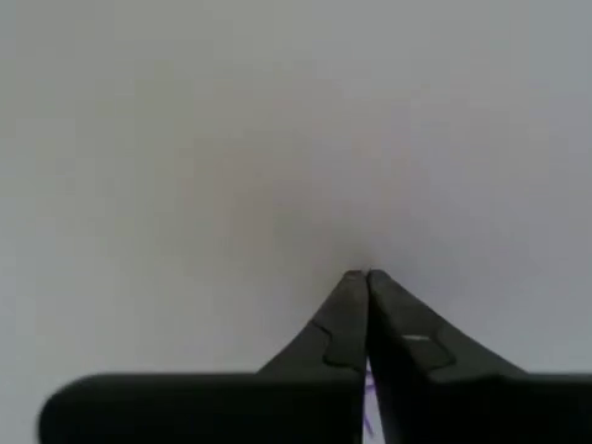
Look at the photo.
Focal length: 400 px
Please report the distance between the lens and the surface at (95, 82).
(A) 11 centimetres
(B) 3 centimetres
(C) 6 centimetres
-> A
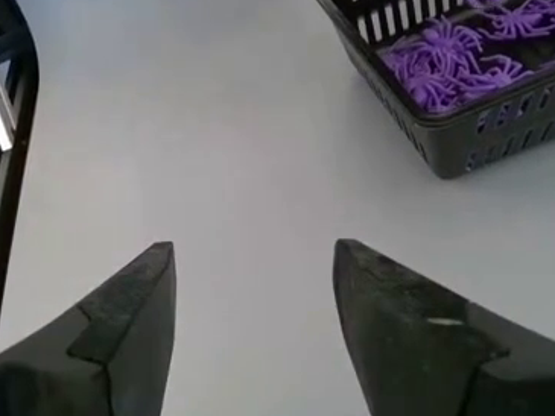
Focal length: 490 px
Please report the distance between the lens and the surface at (50, 69).
(A) 33 centimetres
(B) 8 centimetres
(C) 16 centimetres
(D) 68 centimetres
-> A
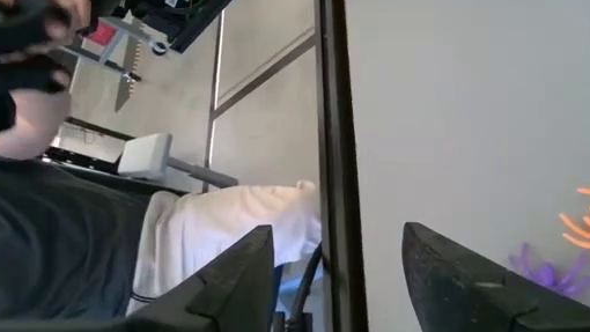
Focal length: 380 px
Please report the distance between the lens and the surface at (262, 64).
(A) 194 centimetres
(B) 106 centimetres
-> A
